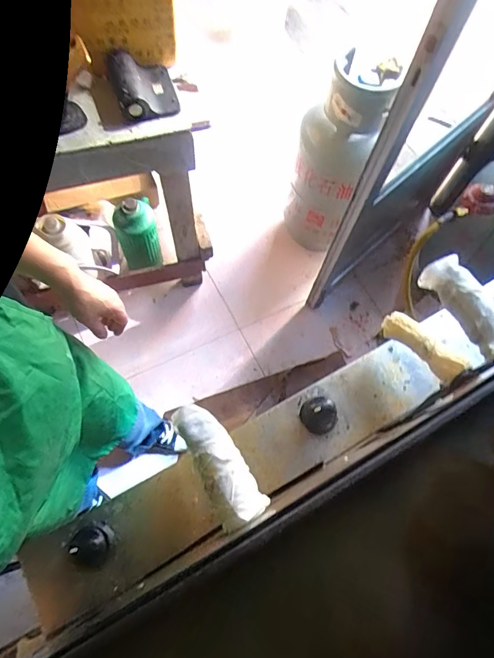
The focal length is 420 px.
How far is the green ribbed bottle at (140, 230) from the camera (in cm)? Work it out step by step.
Edge pixels: (129, 198), (143, 269)
Real span ~ 23.8 cm
Apparent span = sqrt((143 - 129)**2 + (269 - 198)**2) = 72 px
Depth = focal length * real span / apparent span = 420 * 23.8 / 72 = 138.8 cm
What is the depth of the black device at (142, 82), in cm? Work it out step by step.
Edge pixels: (120, 49), (148, 120)
Real span ~ 17.0 cm
Apparent span = sqrt((148 - 120)**2 + (120 - 49)**2) = 76 px
Depth = focal length * real span / apparent span = 420 * 17.0 / 76 = 93.9 cm
